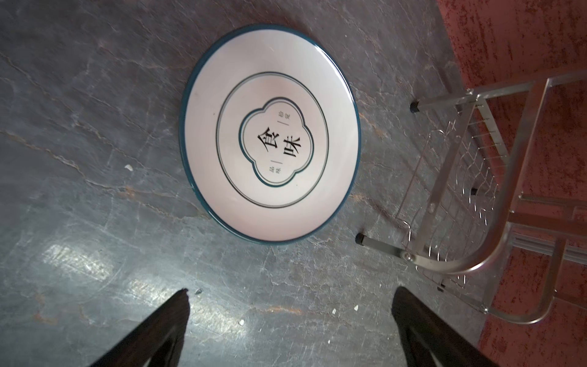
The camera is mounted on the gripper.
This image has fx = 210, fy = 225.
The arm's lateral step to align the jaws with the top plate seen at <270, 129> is 22 mm left.
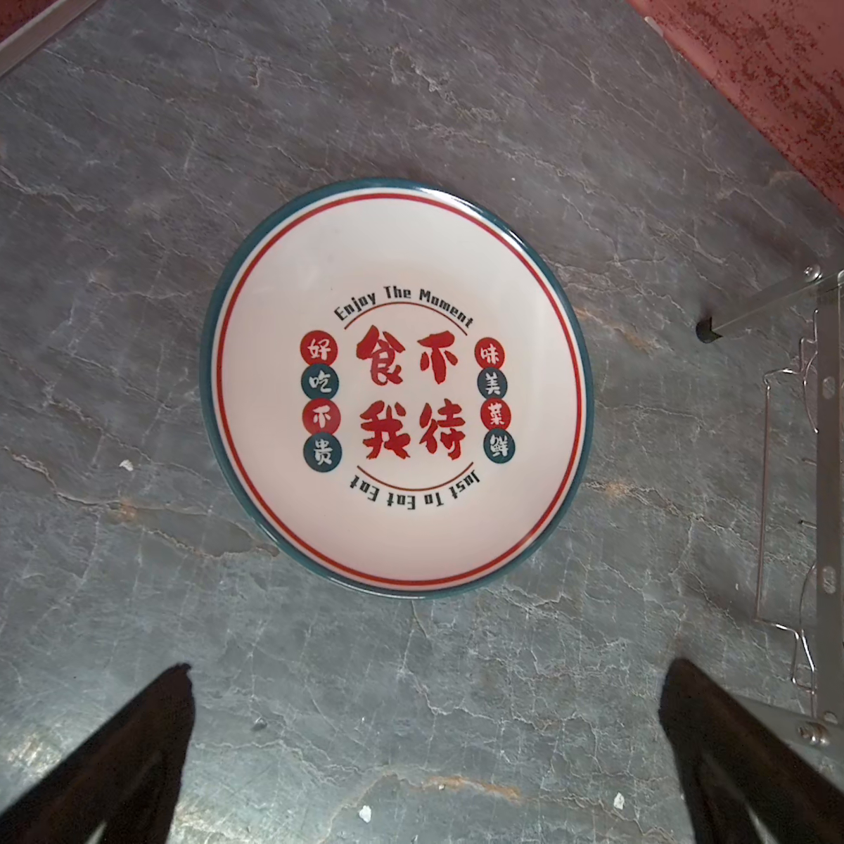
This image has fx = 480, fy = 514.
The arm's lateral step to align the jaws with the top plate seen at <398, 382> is 16 mm left.
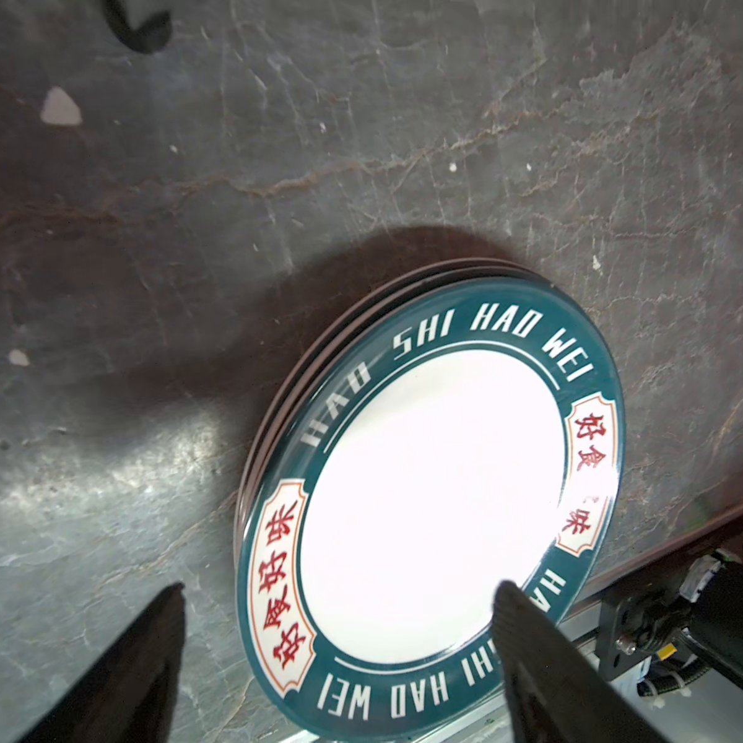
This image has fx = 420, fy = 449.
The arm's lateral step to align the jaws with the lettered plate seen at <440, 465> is 43 mm right.
